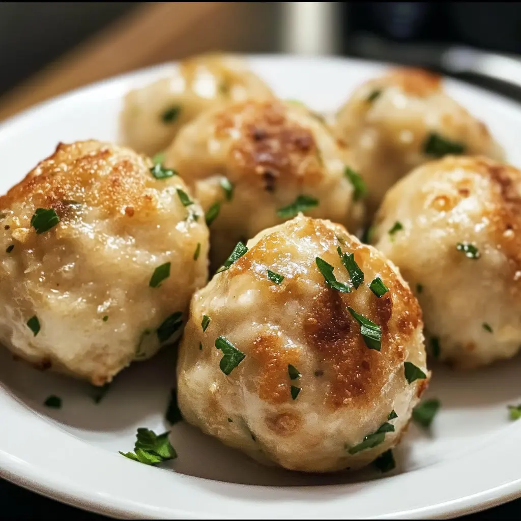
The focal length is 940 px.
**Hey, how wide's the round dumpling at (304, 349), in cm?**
It measures about 4.1 centimeters.

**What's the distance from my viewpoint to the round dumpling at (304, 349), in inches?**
About 6.1 inches from the camera.

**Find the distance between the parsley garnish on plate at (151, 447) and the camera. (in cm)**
16.5 centimeters, roughly.

